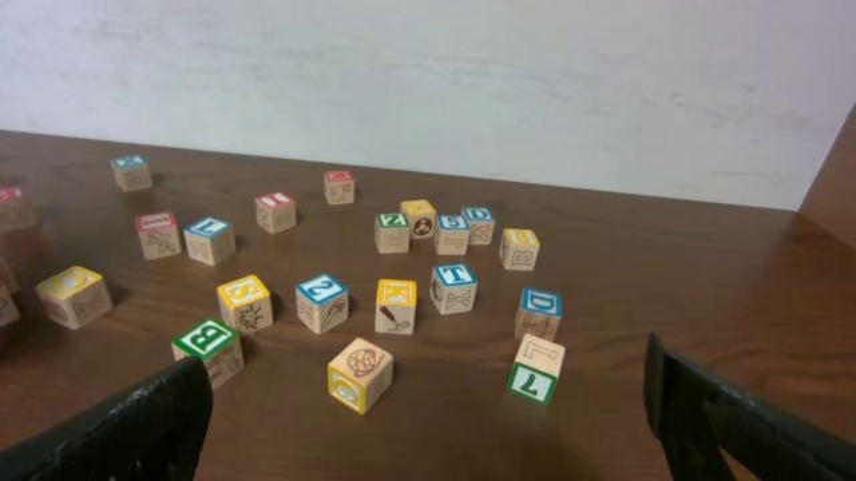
**Question:** If a person looks straight into the lens, is the green block at x=532, y=382 on their right side relative to the wooden block at x=361, y=366?
**Answer:** no

**Question:** Suppose the wooden block at x=361, y=366 and the green block at x=532, y=382 trade spots. Would the wooden block at x=361, y=366 then be the one farther left in the image?
**Answer:** no

